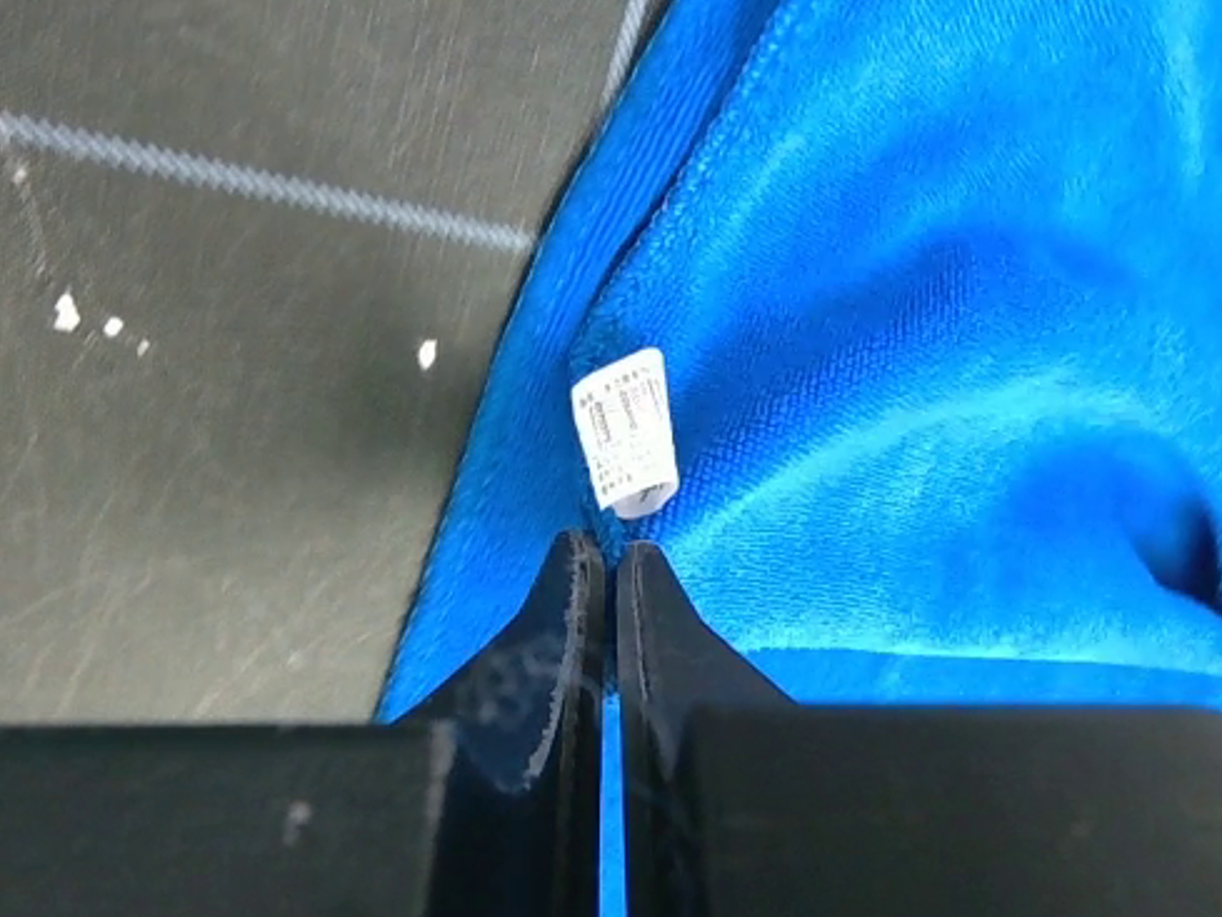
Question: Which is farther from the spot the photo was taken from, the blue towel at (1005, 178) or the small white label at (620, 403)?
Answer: The blue towel.

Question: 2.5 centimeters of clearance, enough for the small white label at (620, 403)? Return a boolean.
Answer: True

